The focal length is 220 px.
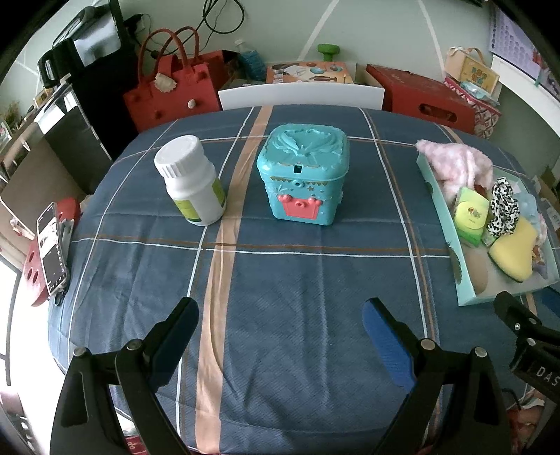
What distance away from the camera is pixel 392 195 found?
0.24m

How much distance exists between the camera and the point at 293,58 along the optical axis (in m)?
0.55

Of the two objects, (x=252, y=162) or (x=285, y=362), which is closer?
(x=285, y=362)

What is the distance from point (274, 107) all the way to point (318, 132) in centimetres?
28.1

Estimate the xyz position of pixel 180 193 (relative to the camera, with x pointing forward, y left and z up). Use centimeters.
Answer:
(19.7, 9.9, 4.8)

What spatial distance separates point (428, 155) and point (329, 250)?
0.20m

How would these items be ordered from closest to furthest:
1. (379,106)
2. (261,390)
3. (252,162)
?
(261,390), (252,162), (379,106)

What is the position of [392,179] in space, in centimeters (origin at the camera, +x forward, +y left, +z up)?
(25.8, -15.6, 8.5)

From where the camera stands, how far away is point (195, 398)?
14.7cm

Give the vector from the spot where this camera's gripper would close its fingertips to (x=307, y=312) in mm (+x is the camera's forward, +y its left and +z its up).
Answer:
(53, -26, -29)

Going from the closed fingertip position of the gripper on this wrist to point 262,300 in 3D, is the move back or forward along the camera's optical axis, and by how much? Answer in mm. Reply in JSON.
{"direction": "forward", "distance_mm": 64}

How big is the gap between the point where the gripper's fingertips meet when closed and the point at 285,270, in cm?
7.8

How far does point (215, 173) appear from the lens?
0.708ft

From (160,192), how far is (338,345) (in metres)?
0.30

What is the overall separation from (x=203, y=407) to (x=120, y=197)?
0.33 meters

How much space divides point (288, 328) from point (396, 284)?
0.11 meters

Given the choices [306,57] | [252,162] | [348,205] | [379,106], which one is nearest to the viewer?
[348,205]

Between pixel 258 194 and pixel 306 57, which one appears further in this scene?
pixel 306 57

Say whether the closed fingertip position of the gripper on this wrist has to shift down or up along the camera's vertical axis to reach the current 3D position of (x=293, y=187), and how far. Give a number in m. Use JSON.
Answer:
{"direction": "up", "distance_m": 0.082}

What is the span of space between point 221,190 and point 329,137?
0.13 meters

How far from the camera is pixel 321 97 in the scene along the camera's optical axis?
411 millimetres

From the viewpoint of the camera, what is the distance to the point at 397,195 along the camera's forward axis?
0.794 feet

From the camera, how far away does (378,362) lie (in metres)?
0.15

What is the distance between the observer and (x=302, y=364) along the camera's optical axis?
16.0 centimetres

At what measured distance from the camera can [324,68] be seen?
45.1 centimetres

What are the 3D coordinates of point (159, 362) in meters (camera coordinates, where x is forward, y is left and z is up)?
(0.062, 0.045, -0.045)

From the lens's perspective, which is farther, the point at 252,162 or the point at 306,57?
the point at 306,57
